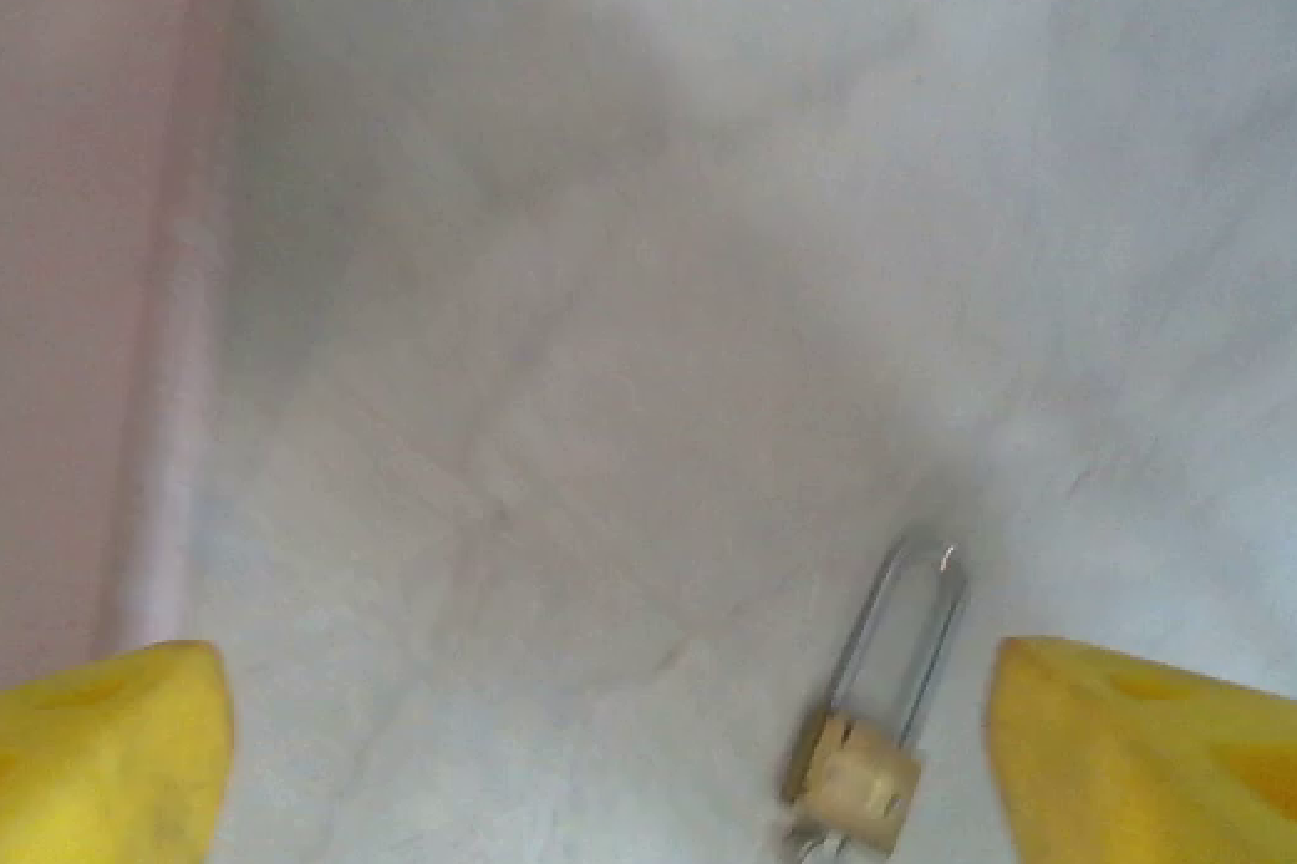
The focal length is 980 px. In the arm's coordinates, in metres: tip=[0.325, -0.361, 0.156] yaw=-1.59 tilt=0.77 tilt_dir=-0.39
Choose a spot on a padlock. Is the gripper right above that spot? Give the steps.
Padlock: at (877, 750)
Where the gripper would land: (395, 624)
Gap right in the image ≈ 0.119 m
Gap up in the image ≈ -0.033 m
Image right, in the arm's axes = (cos(yaw), sin(yaw)) = (cos(-1.59), sin(-1.59)) = (-0.019, -1.000)
Image up, in the arm's axes = (-sin(yaw), cos(yaw)) = (1.000, -0.019)
Move = gap right × image right + gap up × image up = 0.119 × (-0.019, -1.000) + (-0.033) × (1.000, -0.019) = (-0.035, -0.118) m
New position = tip + move = (0.325, -0.361) + (-0.035, -0.118) = (0.290, -0.479) m
Length of the move = √((-0.035)² + (-0.118)²) = 0.123 m
Lined up (within 0.02 m)? 0.123 ≥ 0.02, so no
